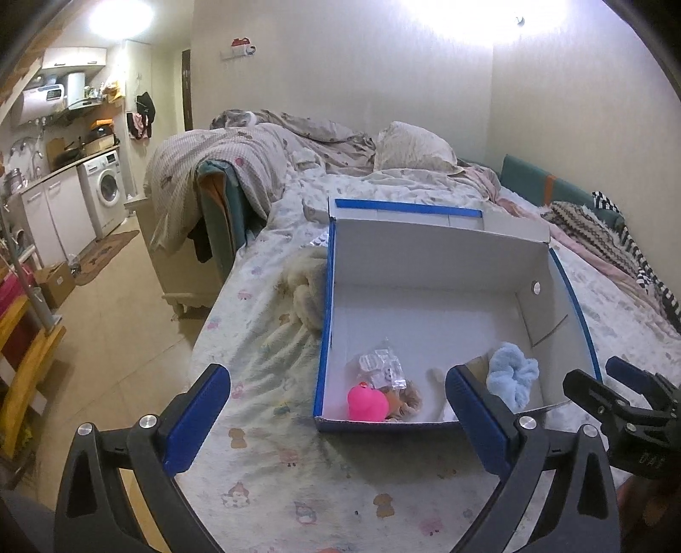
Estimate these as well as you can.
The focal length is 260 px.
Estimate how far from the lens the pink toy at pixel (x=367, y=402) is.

25.2 cm

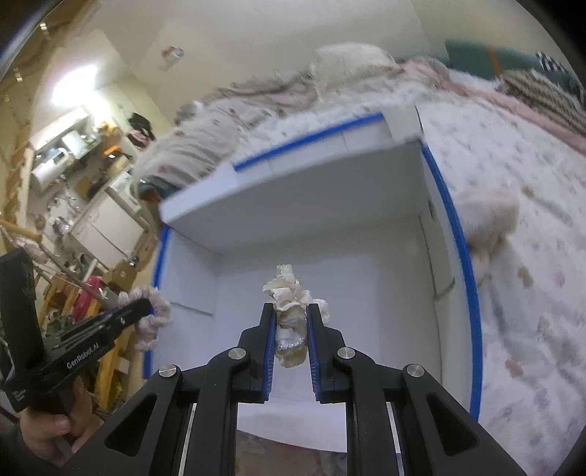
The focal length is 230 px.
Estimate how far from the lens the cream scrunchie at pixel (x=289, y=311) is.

11.4 cm

